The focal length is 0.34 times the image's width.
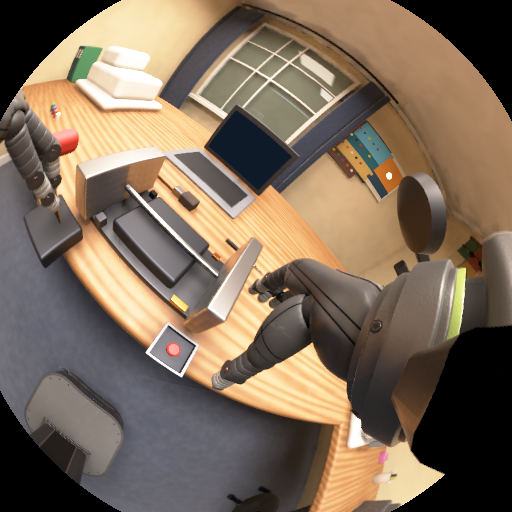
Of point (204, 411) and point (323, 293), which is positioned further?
point (204, 411)

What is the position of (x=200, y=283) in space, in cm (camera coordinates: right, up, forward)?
(-13.2, -6.6, 39.8)

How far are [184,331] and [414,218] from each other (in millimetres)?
643

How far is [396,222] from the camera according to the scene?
1.93 m

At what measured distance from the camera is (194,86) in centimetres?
146.3

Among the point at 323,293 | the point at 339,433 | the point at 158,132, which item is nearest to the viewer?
the point at 323,293

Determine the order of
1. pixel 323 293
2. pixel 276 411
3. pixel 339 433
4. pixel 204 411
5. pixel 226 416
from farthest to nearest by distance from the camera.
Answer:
pixel 226 416 → pixel 204 411 → pixel 339 433 → pixel 276 411 → pixel 323 293

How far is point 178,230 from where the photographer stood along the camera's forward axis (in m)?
0.38

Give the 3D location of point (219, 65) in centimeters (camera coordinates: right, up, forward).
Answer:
(-49.9, 260.6, 130.9)

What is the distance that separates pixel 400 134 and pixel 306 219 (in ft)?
6.17

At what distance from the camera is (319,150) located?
1.60 meters

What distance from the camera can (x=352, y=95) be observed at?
1.11 meters

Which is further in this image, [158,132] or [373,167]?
[373,167]

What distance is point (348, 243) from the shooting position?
7.761 feet

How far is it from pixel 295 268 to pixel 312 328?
0.151 ft

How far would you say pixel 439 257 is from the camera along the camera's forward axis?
135.8cm

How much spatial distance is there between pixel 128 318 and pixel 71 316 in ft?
2.88

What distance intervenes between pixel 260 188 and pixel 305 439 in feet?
7.19

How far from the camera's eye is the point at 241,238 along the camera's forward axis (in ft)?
2.09

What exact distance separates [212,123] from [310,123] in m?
1.35

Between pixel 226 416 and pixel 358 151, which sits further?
pixel 358 151

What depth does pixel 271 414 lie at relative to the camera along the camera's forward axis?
1004 mm

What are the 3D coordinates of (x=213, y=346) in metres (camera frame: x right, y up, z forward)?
(-0.096, -0.204, 0.350)
